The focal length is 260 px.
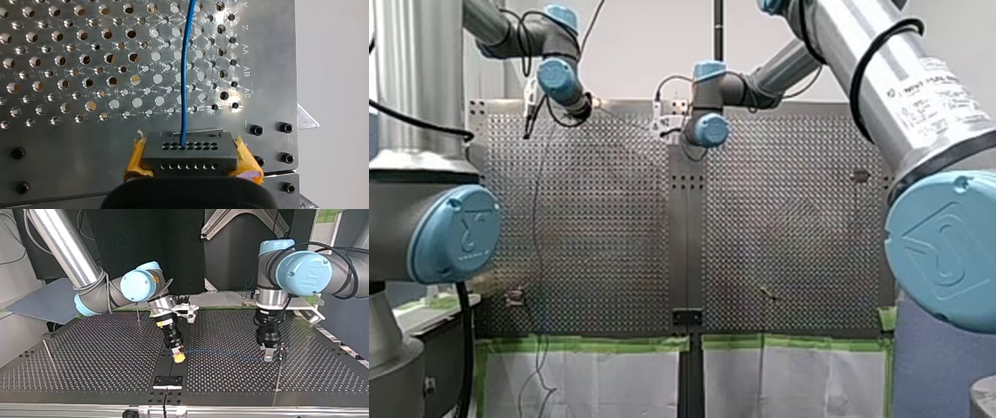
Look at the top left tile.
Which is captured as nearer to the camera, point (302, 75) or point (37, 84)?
point (37, 84)

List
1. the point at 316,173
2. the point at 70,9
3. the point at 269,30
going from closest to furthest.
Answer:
the point at 70,9, the point at 269,30, the point at 316,173

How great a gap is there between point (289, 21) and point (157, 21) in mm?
123

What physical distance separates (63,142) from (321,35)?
267 mm

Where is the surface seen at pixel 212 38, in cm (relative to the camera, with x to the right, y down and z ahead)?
(2.5, -6.6, 23.7)

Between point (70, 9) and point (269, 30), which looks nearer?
point (70, 9)

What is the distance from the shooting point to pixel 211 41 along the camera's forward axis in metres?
0.237

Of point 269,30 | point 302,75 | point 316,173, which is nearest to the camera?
point 269,30

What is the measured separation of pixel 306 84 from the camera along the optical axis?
27.6 cm

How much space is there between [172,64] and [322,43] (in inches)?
6.22

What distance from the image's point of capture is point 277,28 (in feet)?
0.803

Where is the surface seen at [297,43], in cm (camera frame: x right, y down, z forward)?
(11.4, -6.9, 26.6)

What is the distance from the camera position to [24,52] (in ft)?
0.712

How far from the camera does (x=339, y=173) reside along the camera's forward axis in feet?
1.005

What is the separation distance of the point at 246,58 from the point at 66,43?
0.519 feet

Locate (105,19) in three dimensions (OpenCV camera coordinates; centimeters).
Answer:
(-6.8, -7.8, 22.3)

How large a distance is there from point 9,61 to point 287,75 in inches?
9.63

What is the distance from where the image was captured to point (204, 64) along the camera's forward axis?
23.8 cm

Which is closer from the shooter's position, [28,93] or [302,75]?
[28,93]

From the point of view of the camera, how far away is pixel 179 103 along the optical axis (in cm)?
23.8

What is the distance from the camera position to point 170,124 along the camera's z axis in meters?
0.239

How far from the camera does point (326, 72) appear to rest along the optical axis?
0.908ft

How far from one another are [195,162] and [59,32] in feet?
0.594
